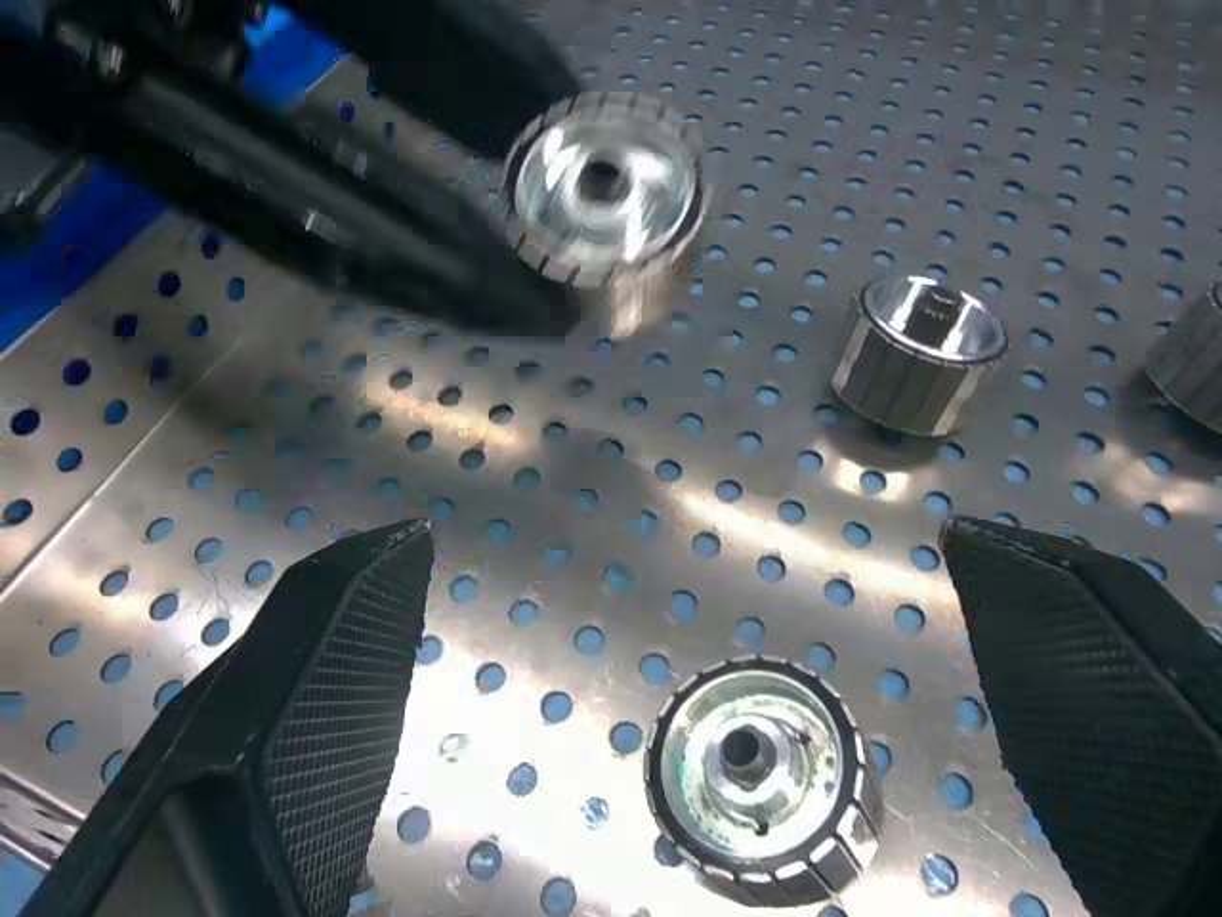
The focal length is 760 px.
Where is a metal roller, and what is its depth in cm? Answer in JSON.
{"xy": [923, 342], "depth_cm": 17.1}
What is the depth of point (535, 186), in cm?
12.8
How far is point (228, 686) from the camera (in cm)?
6.3
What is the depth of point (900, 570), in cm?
17.0
